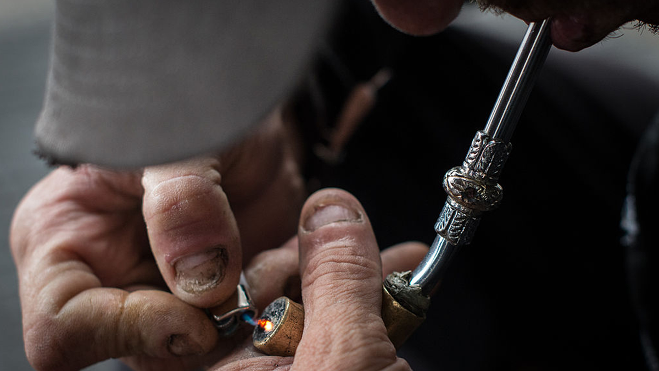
[request] Tell me how wide the silver pipe stem at pixel (496, 132) is. A rough figure will do.
[reply] 11 millimeters
[request] Camera-to-silver pipe stem at pixel (496, 132) range?
a) 242 millimeters
b) 698 millimeters
c) 411 millimeters
[reply] a
[request] What size is the silver pipe stem at pixel (496, 132) along its longest edge?
a) 90 millimeters
b) 59 millimeters
[reply] a
